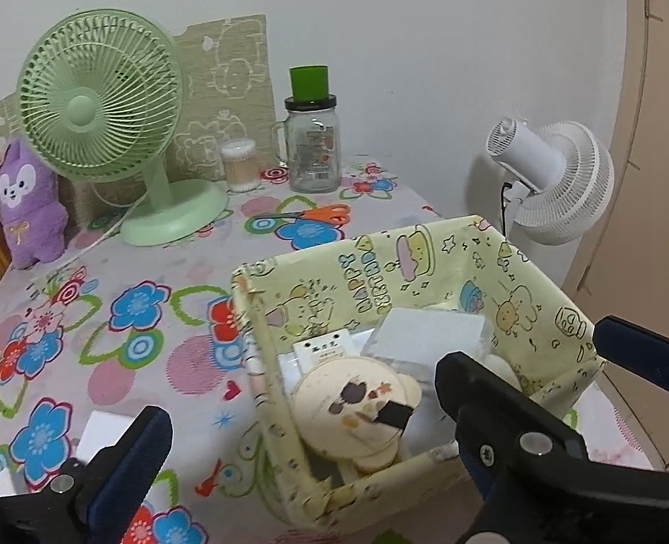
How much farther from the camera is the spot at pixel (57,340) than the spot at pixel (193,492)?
109 mm
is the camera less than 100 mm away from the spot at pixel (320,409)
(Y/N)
N
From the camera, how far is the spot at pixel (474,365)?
89 mm
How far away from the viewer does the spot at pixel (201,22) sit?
421 mm
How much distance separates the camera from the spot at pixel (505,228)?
692 mm
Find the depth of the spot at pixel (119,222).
451 mm
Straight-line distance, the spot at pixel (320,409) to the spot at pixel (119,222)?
430 mm
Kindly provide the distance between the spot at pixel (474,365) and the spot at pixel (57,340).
408 mm
